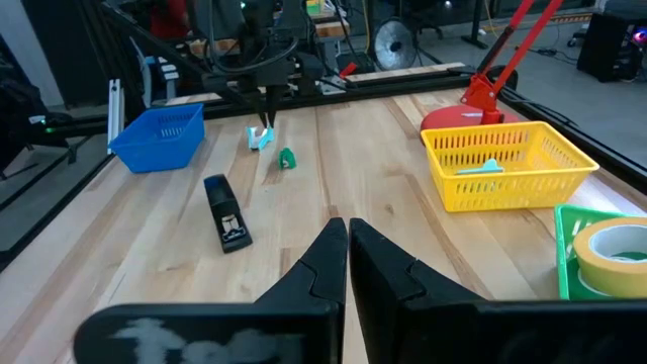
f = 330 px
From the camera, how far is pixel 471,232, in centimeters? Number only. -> 34
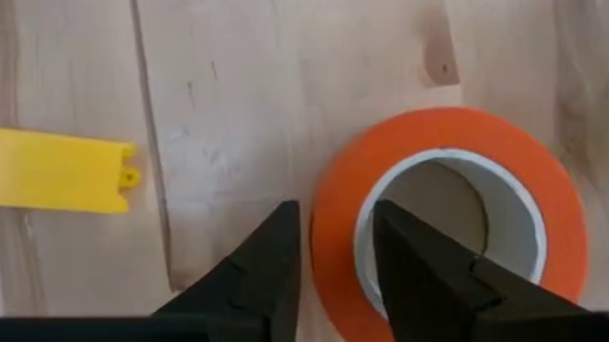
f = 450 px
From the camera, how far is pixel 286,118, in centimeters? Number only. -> 12
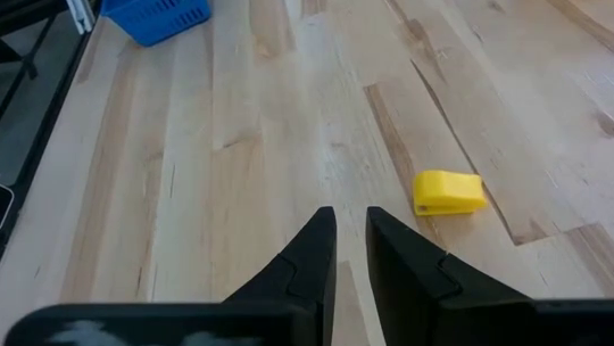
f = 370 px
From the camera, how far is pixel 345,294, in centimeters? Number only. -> 20
